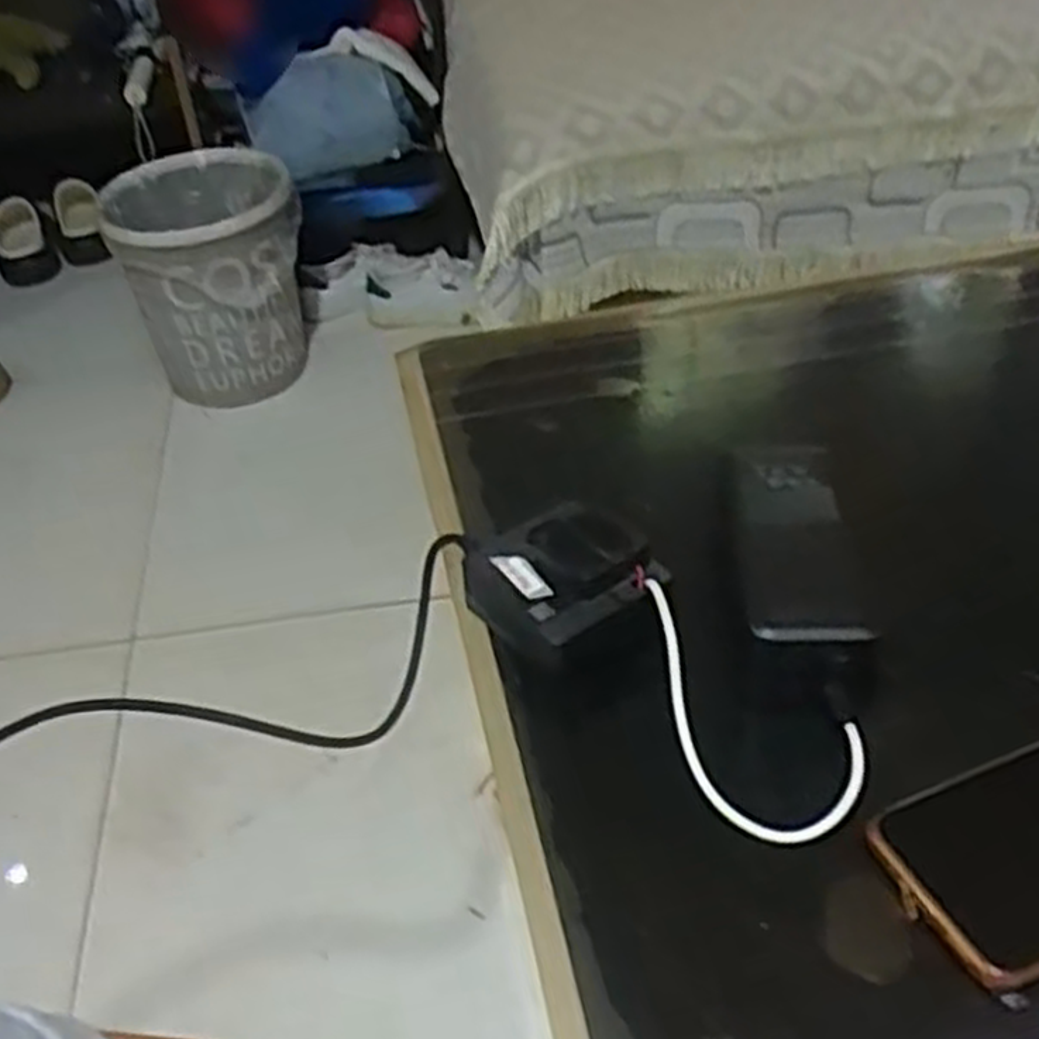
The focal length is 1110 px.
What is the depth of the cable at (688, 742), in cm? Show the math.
Opposite edges: (638, 578), (865, 744)
Actual span ~ 12.2 cm
Span in pixels = sqrt((865 - 638)**2 + (744 - 578)**2) = 281 px
Distance from the camera = focal length * actual span / span in pixels = 1110 * 12.2 / 281 = 48.2 cm
